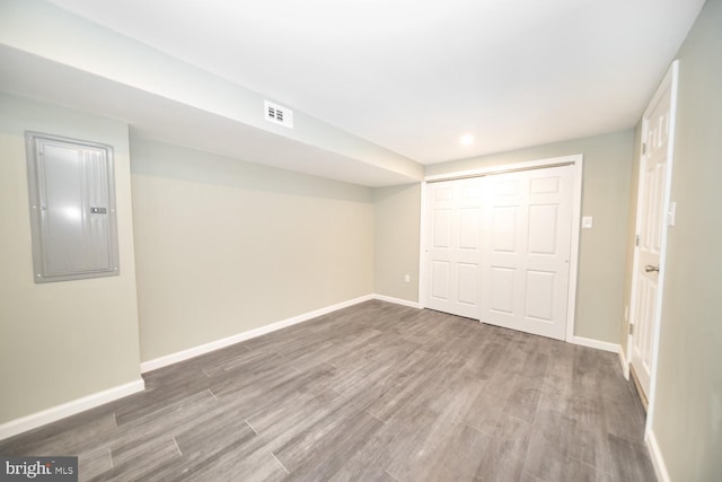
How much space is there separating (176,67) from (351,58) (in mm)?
1120

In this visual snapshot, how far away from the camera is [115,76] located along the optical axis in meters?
1.39

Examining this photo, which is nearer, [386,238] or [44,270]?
[44,270]

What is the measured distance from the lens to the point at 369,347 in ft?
9.27

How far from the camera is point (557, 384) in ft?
7.02

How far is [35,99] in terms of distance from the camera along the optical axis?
5.25 feet

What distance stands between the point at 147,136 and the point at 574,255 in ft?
14.8

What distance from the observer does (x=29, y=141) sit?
1584 millimetres

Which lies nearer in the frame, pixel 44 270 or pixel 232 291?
pixel 44 270

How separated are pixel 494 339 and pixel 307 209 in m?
2.96

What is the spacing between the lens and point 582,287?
2857mm

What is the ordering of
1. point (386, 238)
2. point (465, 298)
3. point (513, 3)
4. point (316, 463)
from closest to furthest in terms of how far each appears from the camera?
point (513, 3), point (316, 463), point (465, 298), point (386, 238)

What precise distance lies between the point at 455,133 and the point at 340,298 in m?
2.91

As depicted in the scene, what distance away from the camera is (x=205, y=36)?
143 centimetres

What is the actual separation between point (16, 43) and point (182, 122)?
793 millimetres

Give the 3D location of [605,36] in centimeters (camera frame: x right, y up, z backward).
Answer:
(134, 112, -138)

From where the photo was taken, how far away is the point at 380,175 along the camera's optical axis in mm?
3656

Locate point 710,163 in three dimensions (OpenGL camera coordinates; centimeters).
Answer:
(149, 33, -107)

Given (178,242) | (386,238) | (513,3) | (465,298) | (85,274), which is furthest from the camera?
(386,238)

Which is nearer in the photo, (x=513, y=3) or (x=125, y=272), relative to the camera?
(x=513, y=3)

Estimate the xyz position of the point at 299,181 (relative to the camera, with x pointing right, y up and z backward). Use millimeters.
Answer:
(-858, 834, -3496)

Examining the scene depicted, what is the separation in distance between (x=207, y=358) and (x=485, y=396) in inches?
103

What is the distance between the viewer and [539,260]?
10.2ft
